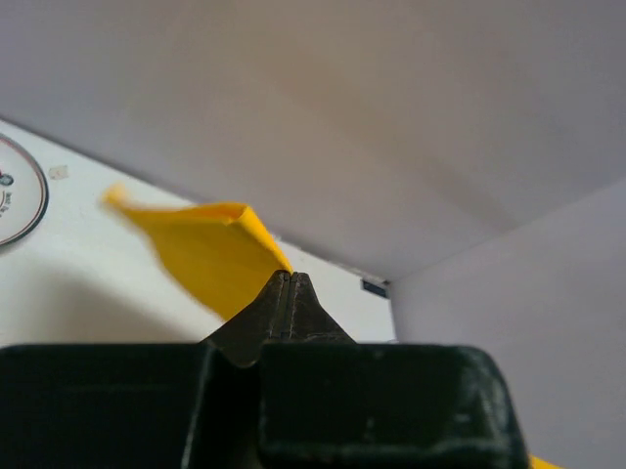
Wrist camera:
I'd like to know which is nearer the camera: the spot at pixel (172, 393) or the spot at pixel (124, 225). That's the spot at pixel (172, 393).
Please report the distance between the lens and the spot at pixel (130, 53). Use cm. Maybe 50.0 centimetres.
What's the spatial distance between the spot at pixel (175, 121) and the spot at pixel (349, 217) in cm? Approximately 40.6 centimetres.
